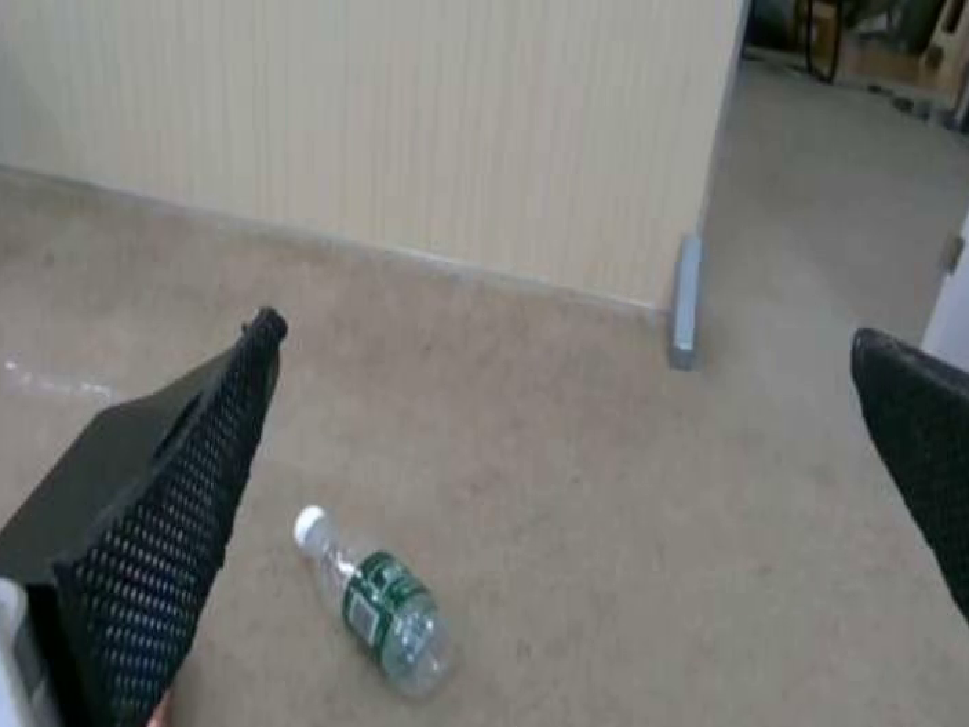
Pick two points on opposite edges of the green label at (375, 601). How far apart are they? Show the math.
Real size ≈ 4.8 cm
Edge pixels: (348, 583), (395, 615)
Size in the image = √((395 - 348)² + (615 - 583)²) = 57 px
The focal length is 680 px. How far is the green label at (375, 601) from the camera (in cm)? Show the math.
Depth = focal length × real size / size in the image = 680 × 4.8 / 57 = 57.3 cm
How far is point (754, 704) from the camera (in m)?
0.597
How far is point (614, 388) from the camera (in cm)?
94.0
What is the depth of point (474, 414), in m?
0.847
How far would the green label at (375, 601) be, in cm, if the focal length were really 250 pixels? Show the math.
Depth = focal length × real size / size in the image = 250 × 4.8 / 57 = 21.1 cm
